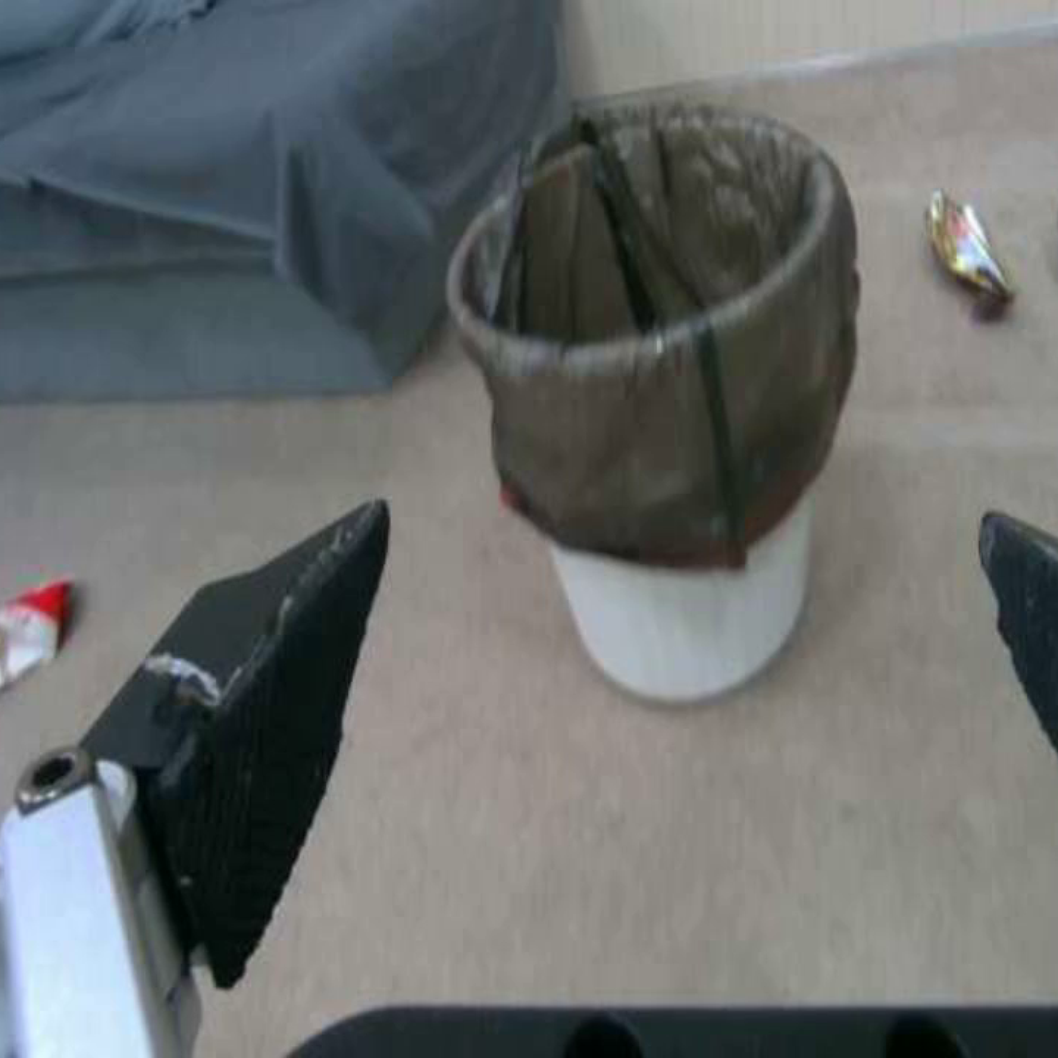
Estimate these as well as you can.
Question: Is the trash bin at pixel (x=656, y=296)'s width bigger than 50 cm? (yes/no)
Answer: no

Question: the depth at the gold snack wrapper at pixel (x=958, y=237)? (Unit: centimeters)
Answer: ~83.8 cm

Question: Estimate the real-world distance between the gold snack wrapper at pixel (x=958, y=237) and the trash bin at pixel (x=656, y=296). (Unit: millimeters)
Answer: ~449 mm

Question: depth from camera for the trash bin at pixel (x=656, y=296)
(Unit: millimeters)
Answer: ~613 mm

